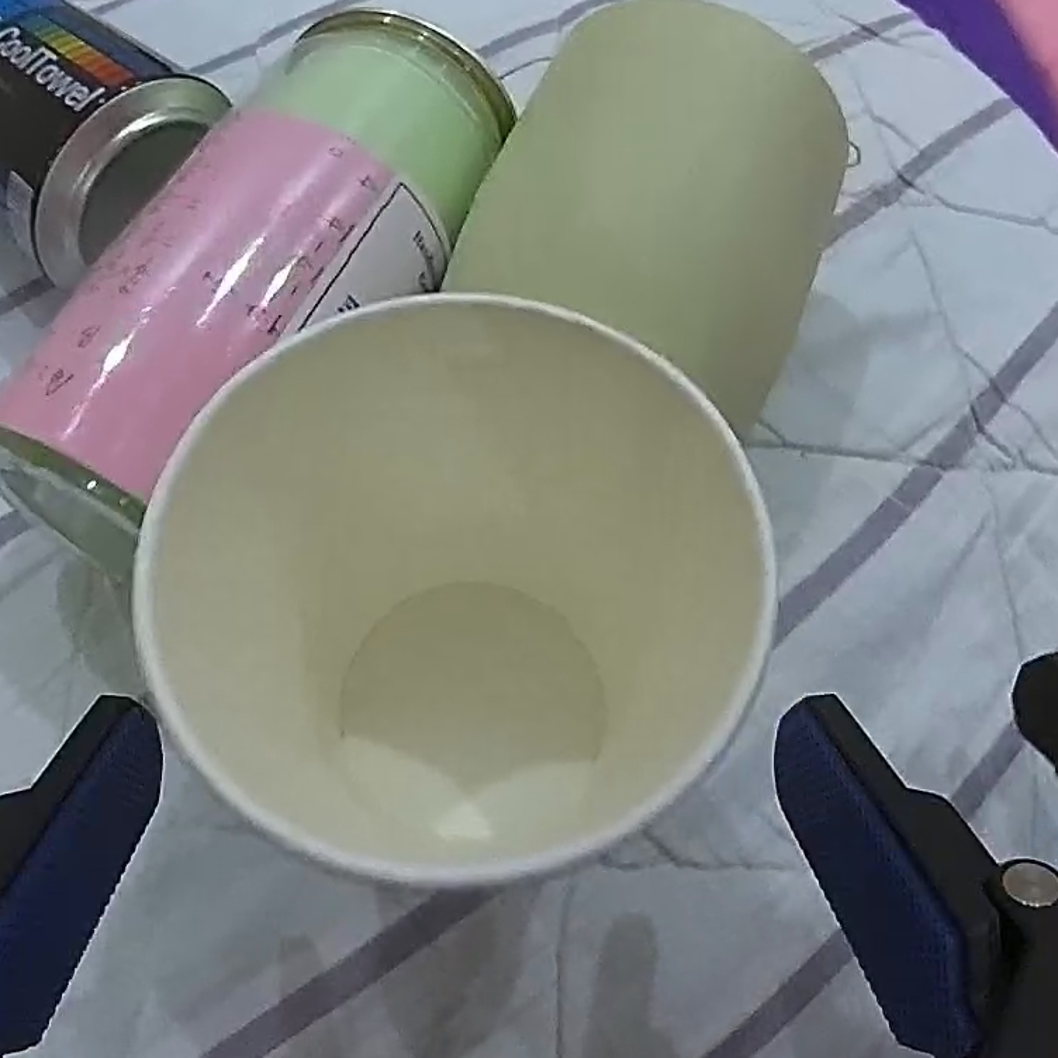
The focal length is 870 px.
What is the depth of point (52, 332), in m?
0.144
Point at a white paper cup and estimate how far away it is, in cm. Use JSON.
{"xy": [462, 576], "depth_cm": 15.4}
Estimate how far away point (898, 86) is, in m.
0.269
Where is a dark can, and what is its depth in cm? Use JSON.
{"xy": [62, 118], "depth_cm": 17.5}
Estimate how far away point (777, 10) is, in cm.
28.9
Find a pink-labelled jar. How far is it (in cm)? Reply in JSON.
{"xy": [328, 194], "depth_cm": 15.8}
